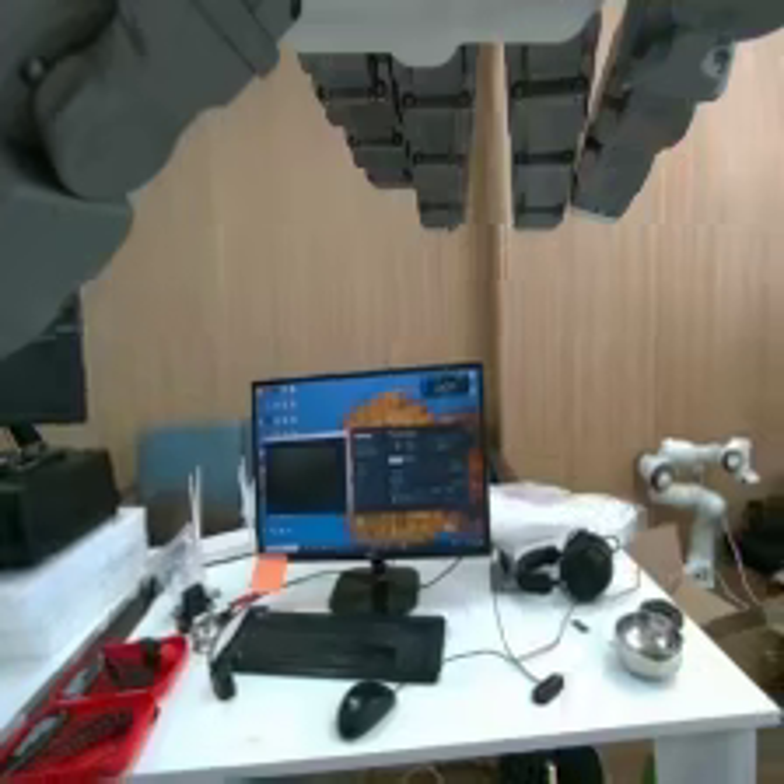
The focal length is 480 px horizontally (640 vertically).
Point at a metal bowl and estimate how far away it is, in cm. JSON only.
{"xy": [649, 645], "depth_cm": 81.2}
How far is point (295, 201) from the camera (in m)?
2.689
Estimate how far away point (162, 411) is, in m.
2.762
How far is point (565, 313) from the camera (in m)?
2.566
